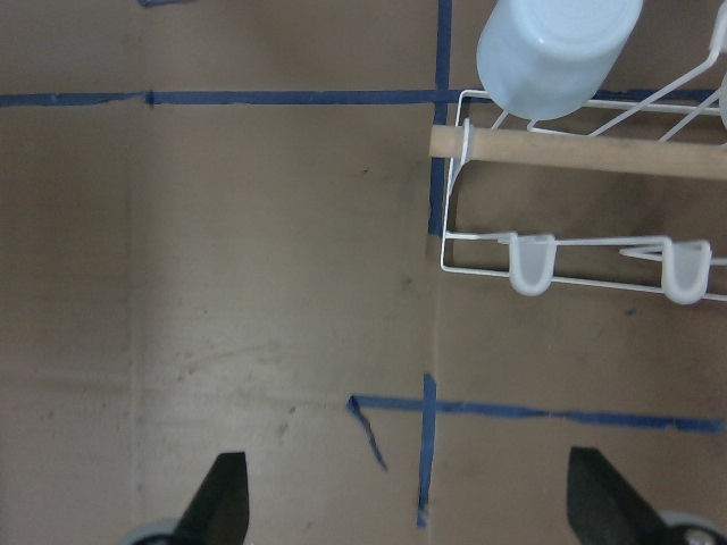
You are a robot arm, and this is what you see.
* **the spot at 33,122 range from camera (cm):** 44.4
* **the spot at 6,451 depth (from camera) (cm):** 47.2
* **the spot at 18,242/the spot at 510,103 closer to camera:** spot at 510,103
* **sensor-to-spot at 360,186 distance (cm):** 41.1
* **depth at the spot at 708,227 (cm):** 37.7
